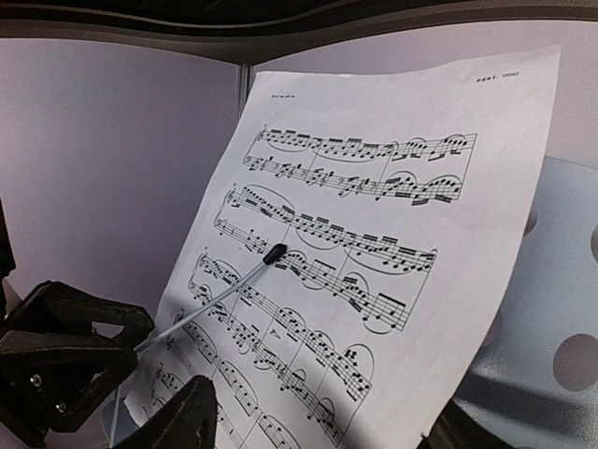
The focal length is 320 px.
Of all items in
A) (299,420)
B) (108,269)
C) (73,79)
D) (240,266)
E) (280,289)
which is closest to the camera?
(299,420)

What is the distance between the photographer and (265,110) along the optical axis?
209 millimetres

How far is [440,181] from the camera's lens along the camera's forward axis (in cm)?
12.3

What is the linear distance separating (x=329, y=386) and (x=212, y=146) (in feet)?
2.357

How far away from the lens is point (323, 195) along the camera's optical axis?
161mm

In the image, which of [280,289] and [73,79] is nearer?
[280,289]

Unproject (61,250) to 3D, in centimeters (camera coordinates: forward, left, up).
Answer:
(50.9, 49.0, -5.6)

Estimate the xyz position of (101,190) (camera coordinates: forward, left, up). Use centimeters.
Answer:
(56.0, 41.8, 6.6)

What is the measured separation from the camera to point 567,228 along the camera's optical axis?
0.090 metres

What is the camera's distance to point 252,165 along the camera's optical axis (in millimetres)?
200

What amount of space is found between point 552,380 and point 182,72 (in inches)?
31.12

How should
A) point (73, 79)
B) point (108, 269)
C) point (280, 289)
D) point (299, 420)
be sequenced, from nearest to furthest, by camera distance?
point (299, 420) < point (280, 289) < point (73, 79) < point (108, 269)

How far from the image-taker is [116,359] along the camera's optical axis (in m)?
0.127

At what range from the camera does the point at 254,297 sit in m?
0.166

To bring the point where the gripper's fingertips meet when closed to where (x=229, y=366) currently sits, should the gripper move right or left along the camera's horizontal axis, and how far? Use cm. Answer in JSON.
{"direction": "left", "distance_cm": 4.3}

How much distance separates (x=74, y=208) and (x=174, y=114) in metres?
0.303

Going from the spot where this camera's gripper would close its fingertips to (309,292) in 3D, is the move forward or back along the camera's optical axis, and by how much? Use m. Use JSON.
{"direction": "forward", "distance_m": 0.054}

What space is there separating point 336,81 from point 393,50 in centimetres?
40.6

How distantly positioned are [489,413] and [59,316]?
221 millimetres

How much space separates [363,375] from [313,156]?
0.379 feet

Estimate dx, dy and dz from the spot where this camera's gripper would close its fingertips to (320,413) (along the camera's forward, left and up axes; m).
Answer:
(0.026, -0.005, -0.027)

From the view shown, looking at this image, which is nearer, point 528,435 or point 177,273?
point 528,435

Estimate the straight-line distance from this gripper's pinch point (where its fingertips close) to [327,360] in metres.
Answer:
0.036

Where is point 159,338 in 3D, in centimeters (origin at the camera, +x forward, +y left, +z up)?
(19.4, 10.0, -8.0)

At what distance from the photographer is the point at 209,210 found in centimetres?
21.1

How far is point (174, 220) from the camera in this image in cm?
70.4

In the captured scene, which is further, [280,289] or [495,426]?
[280,289]
